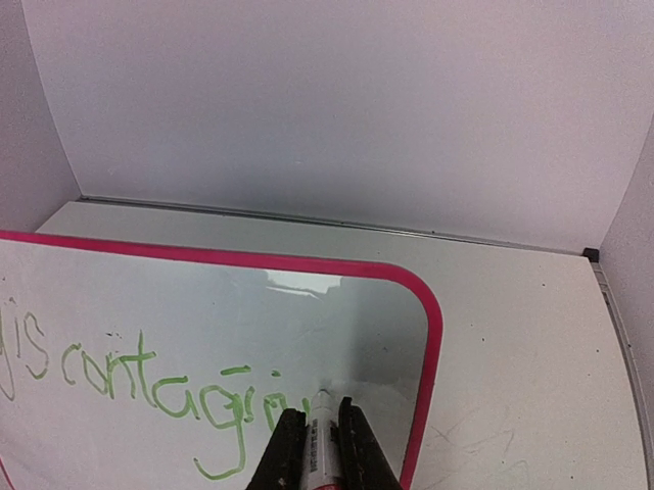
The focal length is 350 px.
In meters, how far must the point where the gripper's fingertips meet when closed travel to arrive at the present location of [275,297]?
0.058

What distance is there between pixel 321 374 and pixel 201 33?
52.7cm

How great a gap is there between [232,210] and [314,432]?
2.041 ft

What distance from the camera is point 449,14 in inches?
14.03

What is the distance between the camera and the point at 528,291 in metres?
0.430

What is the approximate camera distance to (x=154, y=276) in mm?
148

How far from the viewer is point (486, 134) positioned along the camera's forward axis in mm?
443

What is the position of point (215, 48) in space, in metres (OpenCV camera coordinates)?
(-0.159, -0.305, 0.465)

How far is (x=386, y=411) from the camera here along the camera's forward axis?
133 mm

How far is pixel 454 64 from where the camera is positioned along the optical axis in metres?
0.397

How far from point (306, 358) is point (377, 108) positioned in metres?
0.419

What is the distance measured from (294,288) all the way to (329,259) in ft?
0.059

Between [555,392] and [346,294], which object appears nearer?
[346,294]

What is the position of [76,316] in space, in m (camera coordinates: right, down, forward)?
(-0.132, 0.037, 0.157)

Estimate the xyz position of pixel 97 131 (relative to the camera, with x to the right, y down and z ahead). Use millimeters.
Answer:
(-481, -253, 633)

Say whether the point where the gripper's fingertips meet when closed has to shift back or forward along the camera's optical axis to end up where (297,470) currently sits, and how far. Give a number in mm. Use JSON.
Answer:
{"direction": "back", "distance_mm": 20}

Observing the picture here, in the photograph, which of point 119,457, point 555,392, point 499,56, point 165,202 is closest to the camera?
point 119,457

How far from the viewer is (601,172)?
1.355 ft

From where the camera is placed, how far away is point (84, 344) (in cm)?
15.8

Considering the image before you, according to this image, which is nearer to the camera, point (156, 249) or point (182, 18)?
point (156, 249)

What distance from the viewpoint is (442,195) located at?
0.527 m

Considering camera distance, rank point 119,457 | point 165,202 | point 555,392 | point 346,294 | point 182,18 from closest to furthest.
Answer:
point 346,294, point 119,457, point 555,392, point 182,18, point 165,202

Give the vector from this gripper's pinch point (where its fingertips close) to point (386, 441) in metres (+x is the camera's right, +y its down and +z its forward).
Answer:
(0.026, 0.032, 0.040)

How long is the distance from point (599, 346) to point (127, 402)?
504mm

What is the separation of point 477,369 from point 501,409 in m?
0.056

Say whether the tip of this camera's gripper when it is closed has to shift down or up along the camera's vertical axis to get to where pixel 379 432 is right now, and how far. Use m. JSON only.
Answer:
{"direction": "down", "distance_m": 0.027}

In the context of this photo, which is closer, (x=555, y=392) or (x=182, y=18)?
(x=555, y=392)
